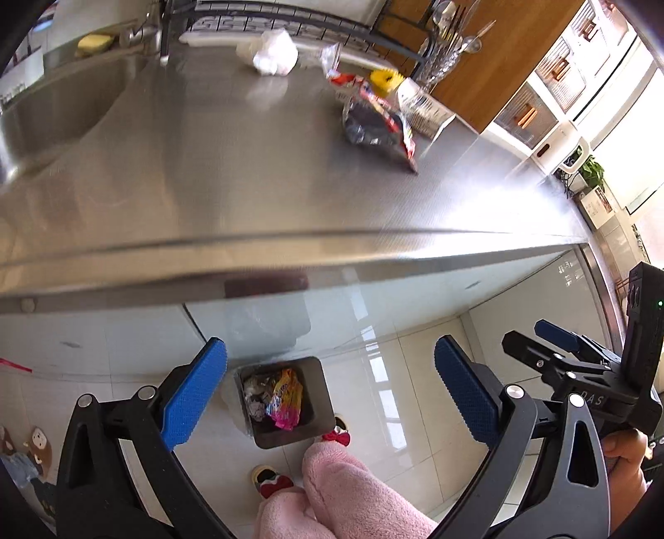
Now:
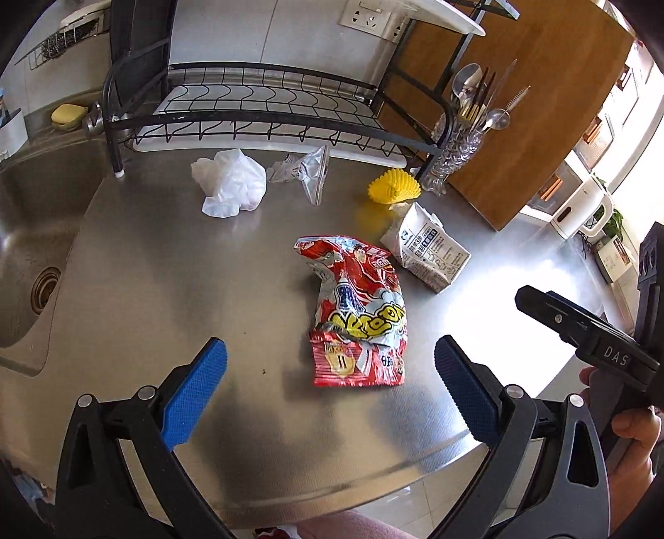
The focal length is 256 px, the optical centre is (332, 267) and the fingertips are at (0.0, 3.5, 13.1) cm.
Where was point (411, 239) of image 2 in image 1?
[407, 100]
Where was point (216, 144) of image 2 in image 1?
[252, 38]
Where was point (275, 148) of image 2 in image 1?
[300, 46]
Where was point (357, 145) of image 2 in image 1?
[361, 50]
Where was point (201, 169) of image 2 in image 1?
[247, 45]
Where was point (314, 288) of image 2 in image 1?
[336, 114]
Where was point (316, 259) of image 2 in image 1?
[341, 86]
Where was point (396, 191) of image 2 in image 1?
[391, 78]
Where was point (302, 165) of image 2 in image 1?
[322, 52]
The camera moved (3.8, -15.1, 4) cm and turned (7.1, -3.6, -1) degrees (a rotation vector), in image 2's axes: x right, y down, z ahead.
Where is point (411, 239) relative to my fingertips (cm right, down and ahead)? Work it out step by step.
Same point in image 1: (407, 100)
Lens distortion: too large to triangulate
Depth ≈ 24.4 cm
Right of the camera ≈ 7.8 cm
Down from the camera ≈ -2.8 cm
Offset = (right, down, depth) - fingertips = (7.8, -2.8, 24.4) - (0.0, 3.5, 13.1) = (7.8, -6.3, 11.3) cm
If I closed now, would that point be between the fingertips? no
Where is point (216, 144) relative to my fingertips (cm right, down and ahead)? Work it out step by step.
Same point in image 1: (252, 38)
Lens distortion: too large to triangulate
Depth ≈ 23.3 cm
Right of the camera ≈ -12.6 cm
Down from the camera ≈ -13.3 cm
Offset = (right, down, depth) - fingertips = (-12.6, -13.3, 23.3) - (0.0, 3.5, 13.1) = (-12.6, -16.8, 10.2) cm
If I closed now, would that point be between the fingertips? no
